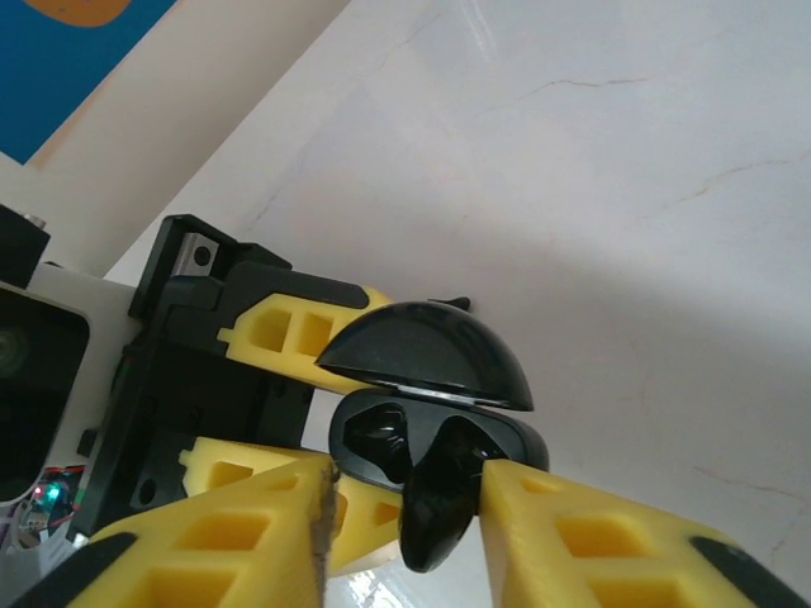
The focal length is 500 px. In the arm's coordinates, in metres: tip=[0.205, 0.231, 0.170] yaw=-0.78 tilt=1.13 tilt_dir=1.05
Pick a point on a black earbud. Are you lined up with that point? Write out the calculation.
Black earbud: pixel (444, 500)
Spot straight below the gripper: (410, 482)
Gap right in the picture ≈ 0.008 m
Gap up in the picture ≈ -0.004 m
Picture right, in the arm's axes = (cos(yaw), sin(yaw)) = (cos(-0.78), sin(-0.78)) = (0.711, -0.703)
Picture up, in the arm's axes = (-sin(yaw), cos(yaw)) = (0.703, 0.711)
Move = gap right * picture right + gap up * picture up = 0.008 * (0.711, -0.703) + (-0.004) * (0.703, 0.711) = (0.003, -0.008) m
New position = tip + move = (0.205, 0.231) + (0.003, -0.008) = (0.208, 0.223) m
Length of the move = sqrt(0.003^2 + (-0.008)^2) = 0.009 m
Lined up (within 0.02 m)? 0.009 < 0.02, so yes
